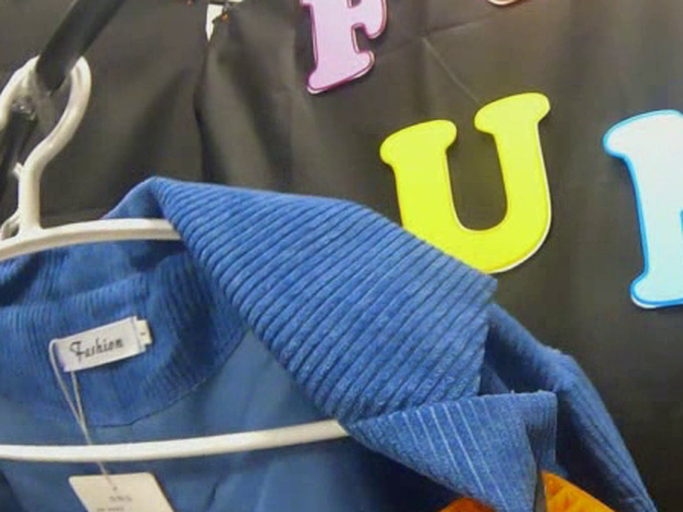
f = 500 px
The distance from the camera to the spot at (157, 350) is twenty centimetres.
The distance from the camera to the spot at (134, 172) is one hundred thirteen centimetres.
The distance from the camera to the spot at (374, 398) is thirteen centimetres.
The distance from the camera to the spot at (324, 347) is fourteen centimetres.
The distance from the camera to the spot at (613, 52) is sixty-two centimetres.
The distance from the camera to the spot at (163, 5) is one hundred twenty-three centimetres.
